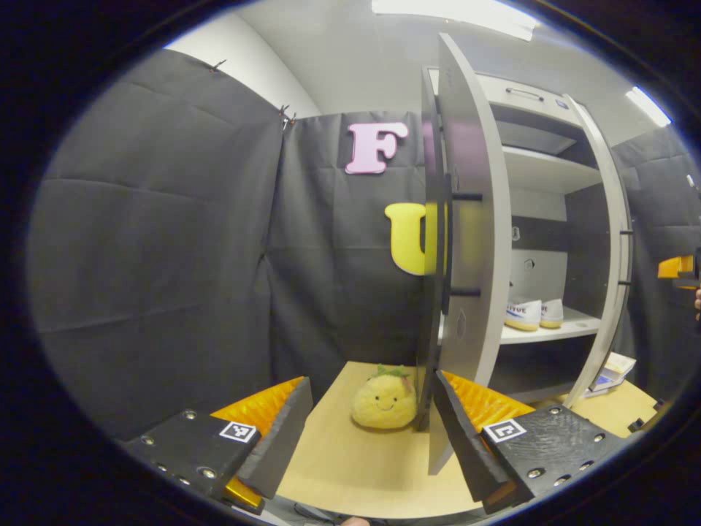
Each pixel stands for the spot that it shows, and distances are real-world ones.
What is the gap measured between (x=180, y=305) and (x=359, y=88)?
287.1 centimetres

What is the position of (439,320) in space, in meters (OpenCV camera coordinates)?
(0.192, 0.142, 0.466)

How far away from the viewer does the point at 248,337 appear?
92.9cm

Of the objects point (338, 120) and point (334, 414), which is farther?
point (338, 120)

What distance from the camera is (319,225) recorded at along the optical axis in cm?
105.5

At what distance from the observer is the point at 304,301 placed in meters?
1.082

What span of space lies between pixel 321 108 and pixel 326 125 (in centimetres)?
201.4

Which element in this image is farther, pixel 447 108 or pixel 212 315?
pixel 212 315

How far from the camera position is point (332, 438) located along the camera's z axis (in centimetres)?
54.3

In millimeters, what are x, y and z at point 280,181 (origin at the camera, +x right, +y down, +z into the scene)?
(-372, -475, 1106)

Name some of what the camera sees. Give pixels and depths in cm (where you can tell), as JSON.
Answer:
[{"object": "yellow plush toy", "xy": [383, 400], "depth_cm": 58.8}, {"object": "wooden table", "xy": [358, 467]}]

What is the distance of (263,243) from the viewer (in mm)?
1062

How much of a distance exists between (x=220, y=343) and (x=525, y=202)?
1273 mm

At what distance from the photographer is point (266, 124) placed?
97.6 cm

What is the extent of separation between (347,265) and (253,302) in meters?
0.471

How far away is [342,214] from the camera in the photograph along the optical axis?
102.9 centimetres

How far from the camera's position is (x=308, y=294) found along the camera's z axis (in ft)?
3.525
